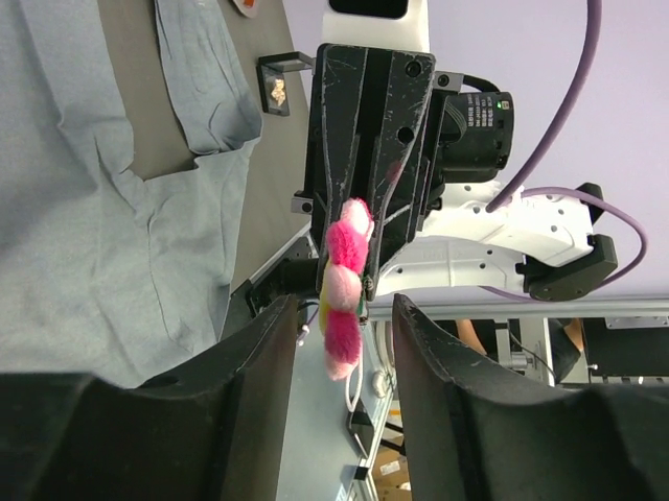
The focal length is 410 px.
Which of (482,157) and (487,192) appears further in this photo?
(487,192)

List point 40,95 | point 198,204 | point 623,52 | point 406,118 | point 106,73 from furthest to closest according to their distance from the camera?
point 623,52, point 198,204, point 106,73, point 40,95, point 406,118

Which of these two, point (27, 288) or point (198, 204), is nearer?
point (27, 288)

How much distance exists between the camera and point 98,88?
1.171ft

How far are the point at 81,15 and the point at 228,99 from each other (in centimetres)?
20.1

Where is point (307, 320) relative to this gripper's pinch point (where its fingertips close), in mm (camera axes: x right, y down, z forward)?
(-55, 99, 542)

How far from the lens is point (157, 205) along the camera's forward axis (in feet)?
1.34

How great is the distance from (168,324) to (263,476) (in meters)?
0.36

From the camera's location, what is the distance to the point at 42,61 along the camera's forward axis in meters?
0.31

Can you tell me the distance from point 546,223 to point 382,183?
27.9cm

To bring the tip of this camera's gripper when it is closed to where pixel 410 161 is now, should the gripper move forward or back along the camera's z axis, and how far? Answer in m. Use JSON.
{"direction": "forward", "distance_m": 0.068}

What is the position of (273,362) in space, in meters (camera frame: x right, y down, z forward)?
(-0.016, 0.027, 0.097)

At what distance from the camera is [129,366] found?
0.36 meters

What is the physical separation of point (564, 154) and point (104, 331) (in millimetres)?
724

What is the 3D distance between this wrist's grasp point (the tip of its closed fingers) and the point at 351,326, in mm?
18

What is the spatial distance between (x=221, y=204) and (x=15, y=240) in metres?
0.25

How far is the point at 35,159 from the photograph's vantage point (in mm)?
303

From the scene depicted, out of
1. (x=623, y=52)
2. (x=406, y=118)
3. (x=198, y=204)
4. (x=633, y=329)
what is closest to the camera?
(x=406, y=118)

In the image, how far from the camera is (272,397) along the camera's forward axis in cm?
9.6

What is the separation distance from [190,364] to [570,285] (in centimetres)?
45.4

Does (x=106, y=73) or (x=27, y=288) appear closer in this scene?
(x=27, y=288)

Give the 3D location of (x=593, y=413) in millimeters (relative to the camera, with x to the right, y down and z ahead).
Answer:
(20, 13, 32)

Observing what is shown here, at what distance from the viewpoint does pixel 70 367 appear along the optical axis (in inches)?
12.48

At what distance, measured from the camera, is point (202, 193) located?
45.9 cm

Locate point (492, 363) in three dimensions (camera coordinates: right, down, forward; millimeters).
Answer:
(32, 24, 85)

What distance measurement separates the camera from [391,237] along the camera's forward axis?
0.23 metres

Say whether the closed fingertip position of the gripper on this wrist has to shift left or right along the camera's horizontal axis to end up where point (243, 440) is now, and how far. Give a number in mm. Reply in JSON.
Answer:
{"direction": "left", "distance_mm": 18}
